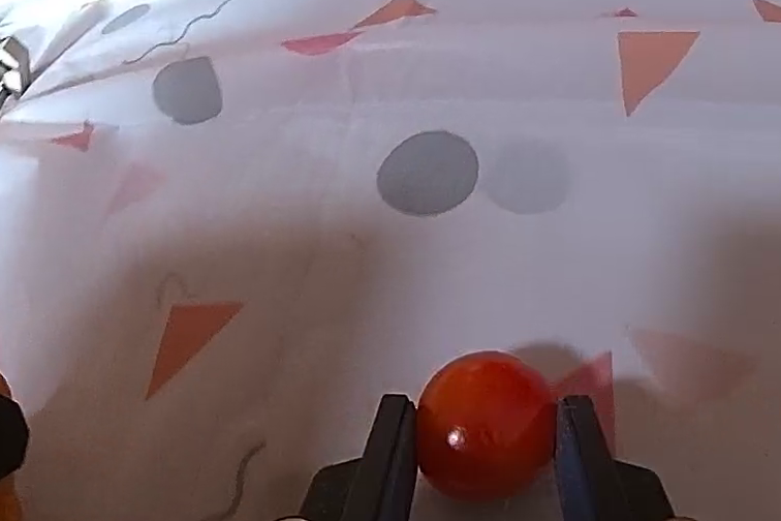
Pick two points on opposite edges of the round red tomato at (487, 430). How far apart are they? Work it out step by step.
Real size: about 2.9 cm
Endpoints: (487, 351), (487, 501)
Size in the image = 501 - 351 = 150 px
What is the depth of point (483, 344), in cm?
15.1
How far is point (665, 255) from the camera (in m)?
0.163
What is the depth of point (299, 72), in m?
0.201
